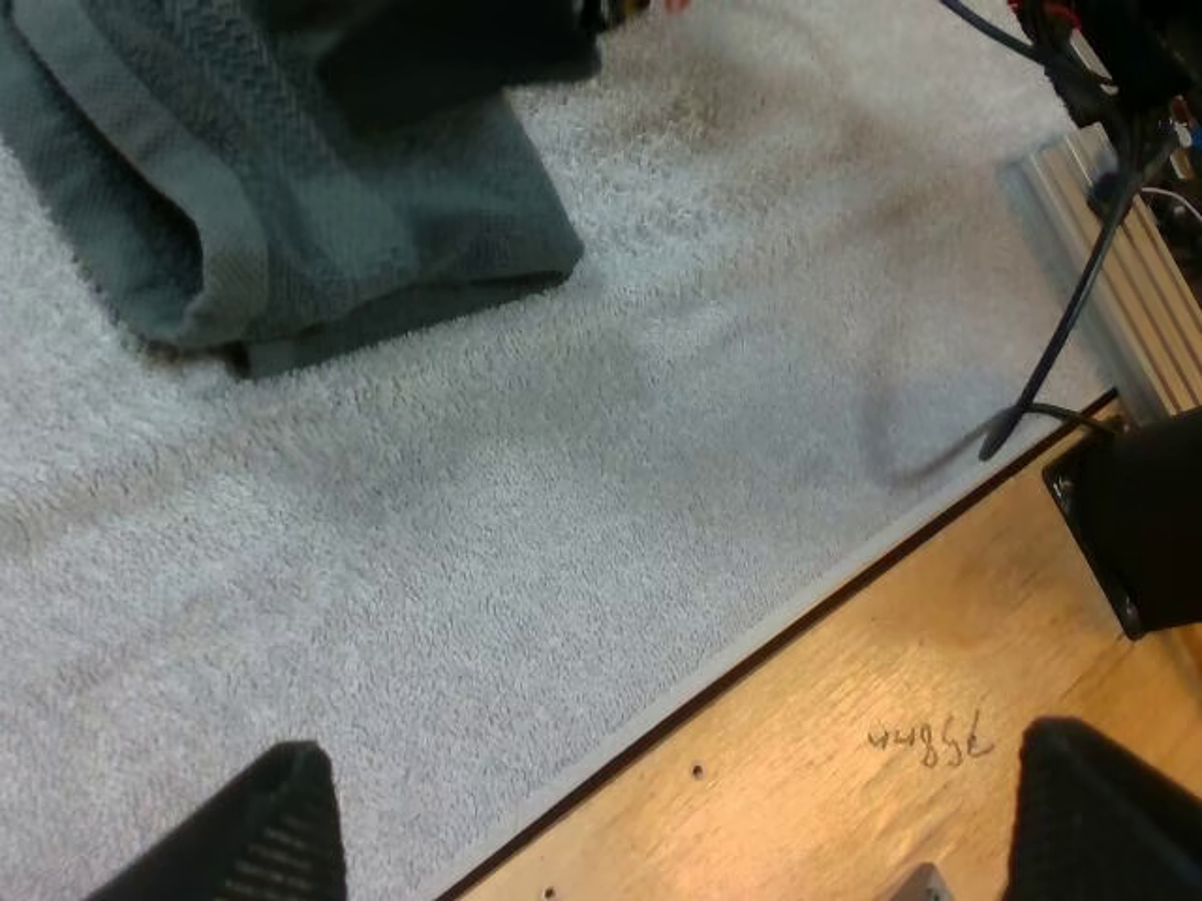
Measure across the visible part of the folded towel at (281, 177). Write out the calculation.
True size ~ 15.9 cm
Edge pixels: (30, 177), (549, 177)
Size in pixels = 549 - 30 = 519 px
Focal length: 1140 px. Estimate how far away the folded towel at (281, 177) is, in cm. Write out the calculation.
Distance from the camera = focal length * true size / size in pixels = 1140 * 15.9 / 519 = 34.9 cm
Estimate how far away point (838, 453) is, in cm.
47.6
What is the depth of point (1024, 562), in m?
0.521
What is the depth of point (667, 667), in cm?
40.2
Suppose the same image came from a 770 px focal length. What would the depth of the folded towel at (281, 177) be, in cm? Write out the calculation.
Distance from the camera = focal length * true size / size in pixels = 770 * 15.9 / 519 = 23.6 cm
